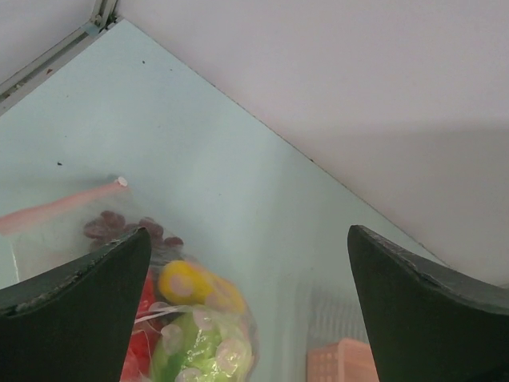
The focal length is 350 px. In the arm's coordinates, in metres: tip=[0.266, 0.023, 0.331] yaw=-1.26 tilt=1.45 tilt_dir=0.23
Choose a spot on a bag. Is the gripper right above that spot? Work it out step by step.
Bag: pixel (193, 343)
Going straight down, the gripper lands at: (92, 337)
Offset right in the image ≈ 0.057 m
Offset up in the image ≈ -0.019 m
Image right, in the arm's axes = (cos(yaw), sin(yaw)) = (cos(-1.26), sin(-1.26)) = (0.306, -0.952)
Image up, in the arm's axes = (-sin(yaw), cos(yaw)) = (0.952, 0.306)
Move = offset right × image right + offset up × image up = 0.057 × (0.306, -0.952) + (-0.019) × (0.952, 0.306) = (-0.001, -0.060) m
New position = tip + move = (0.266, 0.023) + (-0.001, -0.060) = (0.265, -0.037) m
Length of the move = √((-0.001)² + (-0.060)²) = 0.060 m
Lined up (within 0.02 m)? 0.060 ≥ 0.02, so no
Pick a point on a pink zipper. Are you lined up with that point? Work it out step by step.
Pink zipper: pixel (12, 223)
Going straight down, the gripper lands at: (92, 337)
Offset right in the image ≈ -0.113 m
Offset up in the image ≈ 0.111 m
Image right, in the arm's axes = (cos(yaw), sin(yaw)) = (cos(-1.26), sin(-1.26)) = (0.306, -0.952)
Image up, in the arm's axes = (-sin(yaw), cos(yaw)) = (0.952, 0.306)
Move = offset right × image right + offset up × image up = -0.113 × (0.306, -0.952) + 0.111 × (0.952, 0.306) = (0.071, 0.142) m
New position = tip + move = (0.266, 0.023) + (0.071, 0.142) = (0.337, 0.165) m
Length of the move = √(0.071² + 0.142²) = 0.159 m
Lined up (within 0.02 m)? 0.159 ≥ 0.02, so no
